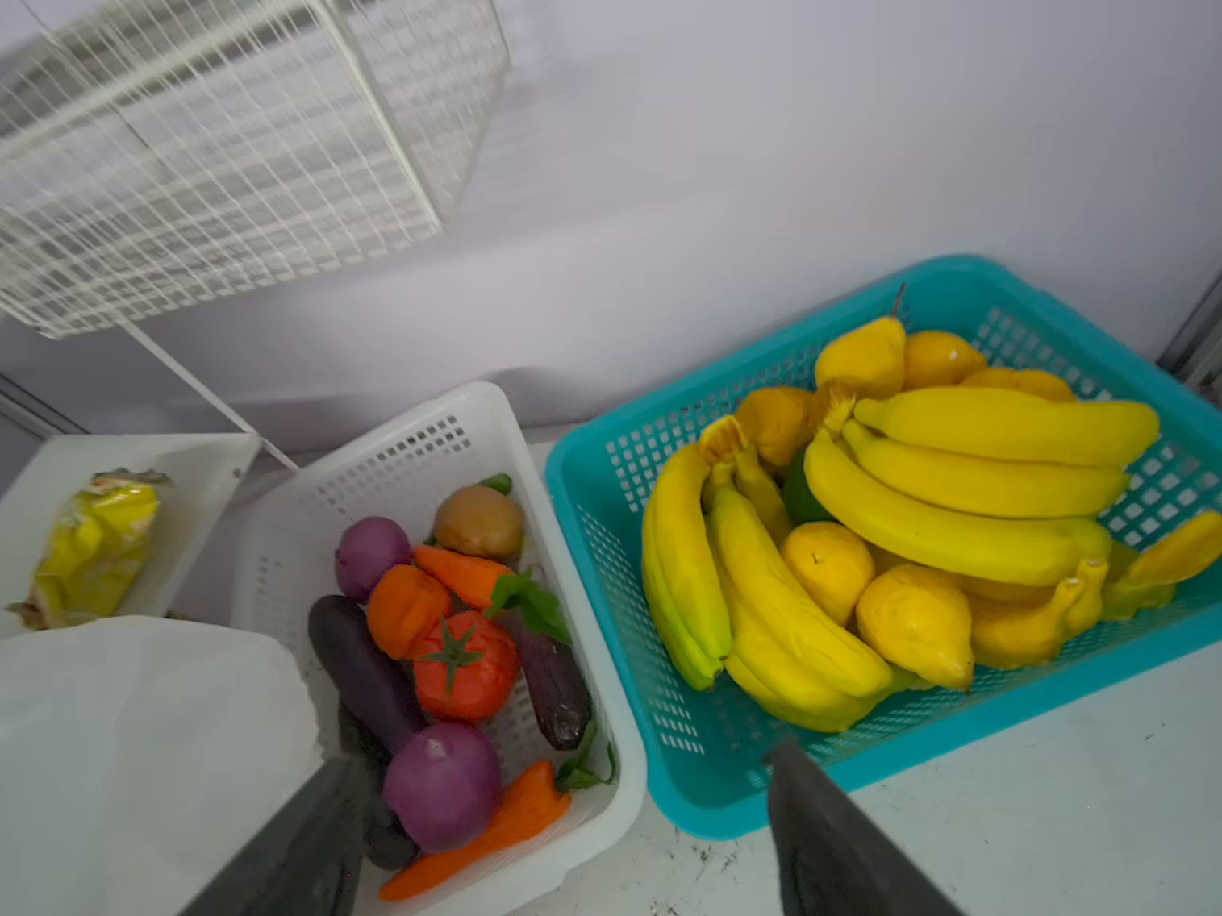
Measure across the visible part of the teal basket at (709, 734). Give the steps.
Physical size ≈ 27.2 cm
Edges: (850, 296), (1023, 720)
Size in pixels = √((1023 − 850)² + (720 − 296)²) = 458 px
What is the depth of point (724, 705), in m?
0.38
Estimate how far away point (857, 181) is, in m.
0.36
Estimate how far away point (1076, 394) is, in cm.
34.0
